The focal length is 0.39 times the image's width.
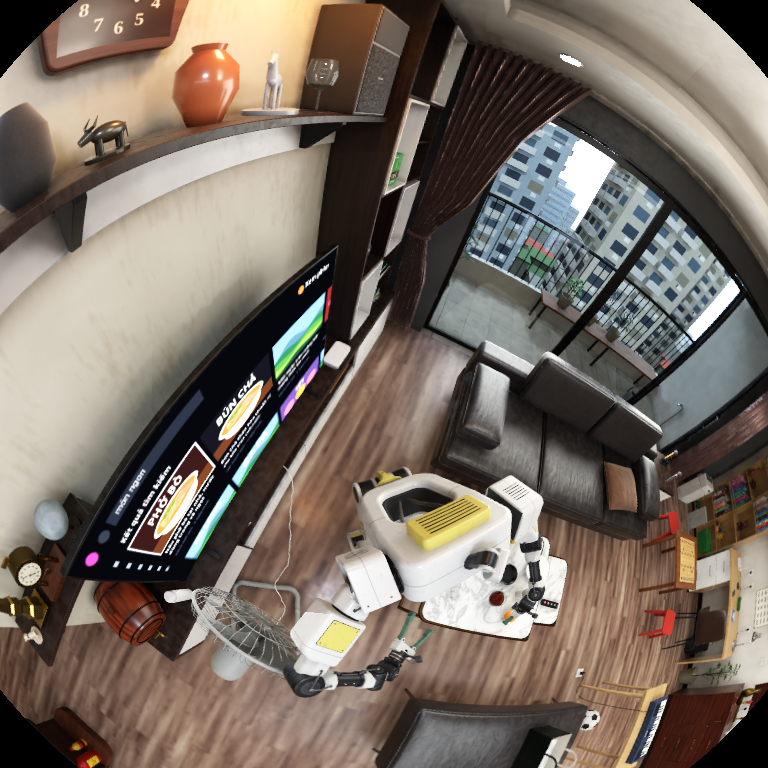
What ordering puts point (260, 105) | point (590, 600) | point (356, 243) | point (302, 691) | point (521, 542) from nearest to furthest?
point (302, 691)
point (260, 105)
point (521, 542)
point (356, 243)
point (590, 600)

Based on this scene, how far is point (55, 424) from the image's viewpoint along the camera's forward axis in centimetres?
41.1

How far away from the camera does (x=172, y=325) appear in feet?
2.536

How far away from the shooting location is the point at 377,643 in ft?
4.396

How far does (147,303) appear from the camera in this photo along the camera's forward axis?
0.630 meters

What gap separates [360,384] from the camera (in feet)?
7.977

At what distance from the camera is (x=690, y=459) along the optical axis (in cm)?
223.0

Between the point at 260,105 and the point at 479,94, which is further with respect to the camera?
the point at 479,94

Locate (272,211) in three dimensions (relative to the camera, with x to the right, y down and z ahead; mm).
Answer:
(-439, -679, 972)

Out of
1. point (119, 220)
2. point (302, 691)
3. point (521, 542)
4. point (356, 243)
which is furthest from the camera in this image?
point (356, 243)

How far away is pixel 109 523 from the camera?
17.20 inches

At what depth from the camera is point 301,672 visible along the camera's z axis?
52.2cm

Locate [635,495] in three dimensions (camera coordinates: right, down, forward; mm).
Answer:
(2107, 934, 1720)

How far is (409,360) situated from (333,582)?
1.943m

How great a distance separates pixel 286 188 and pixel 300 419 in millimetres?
1160

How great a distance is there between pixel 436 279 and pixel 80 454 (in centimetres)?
260.7

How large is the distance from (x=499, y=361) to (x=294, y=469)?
1622mm

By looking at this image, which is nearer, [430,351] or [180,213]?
[180,213]

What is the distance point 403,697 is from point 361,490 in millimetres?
1557

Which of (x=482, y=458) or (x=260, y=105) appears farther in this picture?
(x=482, y=458)

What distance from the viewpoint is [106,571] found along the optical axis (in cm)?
42.1

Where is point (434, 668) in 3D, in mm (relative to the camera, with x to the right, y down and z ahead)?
(329, 1854, 1273)

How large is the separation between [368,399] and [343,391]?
230 millimetres
